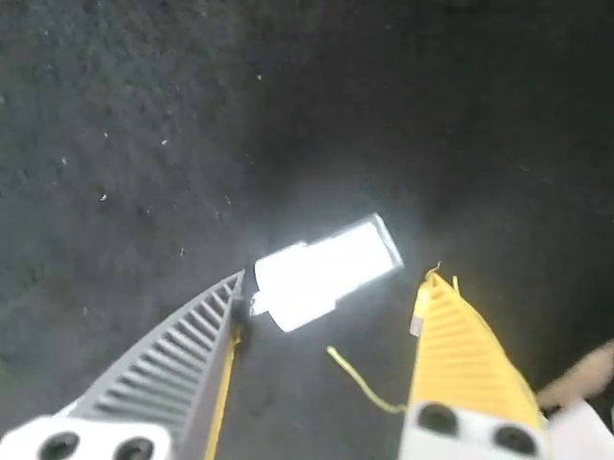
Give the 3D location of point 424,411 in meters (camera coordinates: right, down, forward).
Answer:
(0.023, 0.034, 0.079)

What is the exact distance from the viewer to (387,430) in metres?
0.18

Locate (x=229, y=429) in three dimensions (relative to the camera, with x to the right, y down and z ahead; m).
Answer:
(-0.028, 0.086, 0.184)

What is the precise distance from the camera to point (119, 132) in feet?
0.47

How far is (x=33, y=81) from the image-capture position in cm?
14.3

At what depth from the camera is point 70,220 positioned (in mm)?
156

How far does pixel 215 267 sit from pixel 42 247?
64 millimetres

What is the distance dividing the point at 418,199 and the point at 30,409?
183mm

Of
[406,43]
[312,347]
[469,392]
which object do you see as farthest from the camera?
[312,347]

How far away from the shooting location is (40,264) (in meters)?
0.16

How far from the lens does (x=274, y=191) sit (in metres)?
0.14

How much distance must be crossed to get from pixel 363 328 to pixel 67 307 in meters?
0.11

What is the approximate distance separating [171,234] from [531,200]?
11.9 cm

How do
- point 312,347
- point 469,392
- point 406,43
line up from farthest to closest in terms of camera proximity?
point 312,347
point 406,43
point 469,392

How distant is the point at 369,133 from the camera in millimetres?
135

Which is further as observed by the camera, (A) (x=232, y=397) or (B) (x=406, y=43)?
(A) (x=232, y=397)

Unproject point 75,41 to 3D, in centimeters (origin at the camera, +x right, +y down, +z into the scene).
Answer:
(-6.8, -5.6, 13.5)

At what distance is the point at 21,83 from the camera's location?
0.471 ft

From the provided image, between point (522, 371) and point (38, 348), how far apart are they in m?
0.19

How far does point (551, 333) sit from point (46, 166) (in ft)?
0.61

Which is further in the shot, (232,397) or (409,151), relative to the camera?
(232,397)

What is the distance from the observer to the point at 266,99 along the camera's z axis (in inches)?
5.30

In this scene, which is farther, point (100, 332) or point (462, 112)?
point (100, 332)
